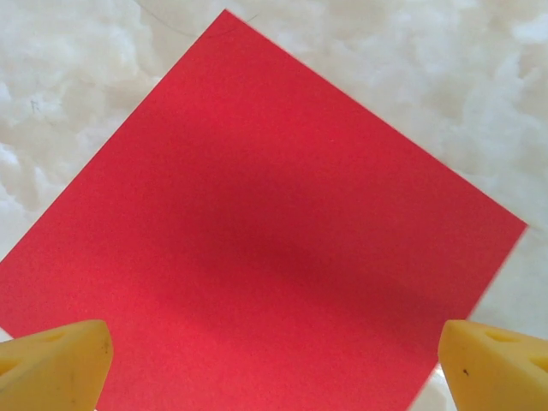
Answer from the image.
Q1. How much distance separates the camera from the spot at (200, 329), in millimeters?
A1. 154 millimeters

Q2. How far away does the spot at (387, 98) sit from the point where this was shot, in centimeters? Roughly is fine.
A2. 17 centimeters

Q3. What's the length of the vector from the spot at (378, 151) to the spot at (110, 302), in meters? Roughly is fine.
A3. 0.15 meters

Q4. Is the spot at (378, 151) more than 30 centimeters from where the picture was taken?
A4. no

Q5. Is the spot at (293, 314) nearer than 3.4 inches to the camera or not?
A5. no

